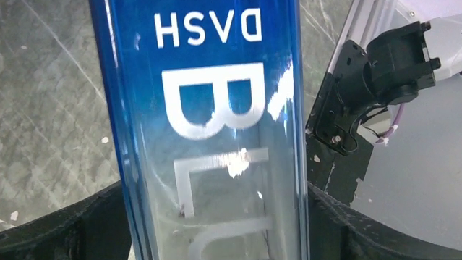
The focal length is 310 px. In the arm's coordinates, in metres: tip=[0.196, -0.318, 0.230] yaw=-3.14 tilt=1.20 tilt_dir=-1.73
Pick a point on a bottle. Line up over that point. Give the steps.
Bottle: at (212, 114)
Going straight down, the gripper lands at: (215, 182)
Error right in the image: about -0.023 m
Error up in the image: about 0.010 m
Image right, in the arm's axes = (cos(yaw), sin(yaw)) = (cos(-3.14), sin(-3.14)) = (-1.000, -0.002)
Image up, in the arm's axes = (-sin(yaw), cos(yaw)) = (0.002, -1.000)
Move = error right * image right + error up * image up = -0.023 * (-1.000, -0.002) + 0.010 * (0.002, -1.000) = (0.023, -0.010) m
Goal = tip + move = (0.196, -0.318) + (0.023, -0.010) = (0.219, -0.328) m
Distance to move = sqrt(0.023^2 + (-0.010)^2) = 0.025 m
Lined up before moving (within 0.02 m)? 0.025 >= 0.02, so no
